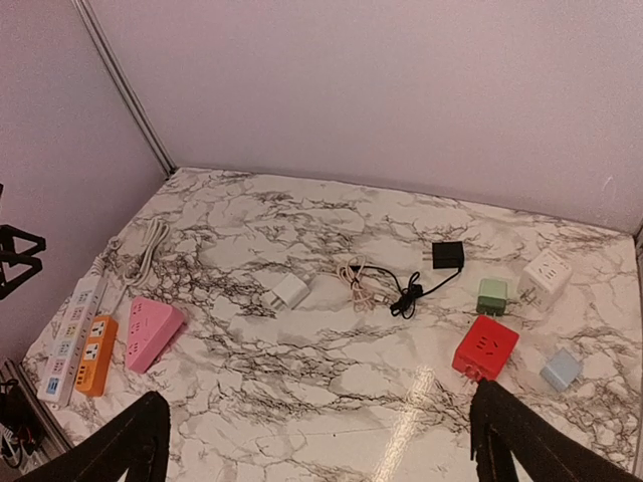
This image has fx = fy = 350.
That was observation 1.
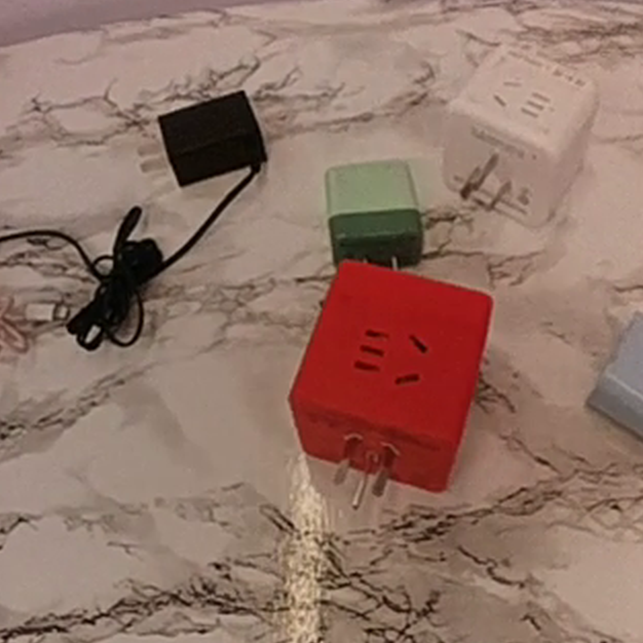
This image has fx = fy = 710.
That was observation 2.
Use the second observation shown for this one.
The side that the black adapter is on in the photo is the left.
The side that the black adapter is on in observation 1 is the right.
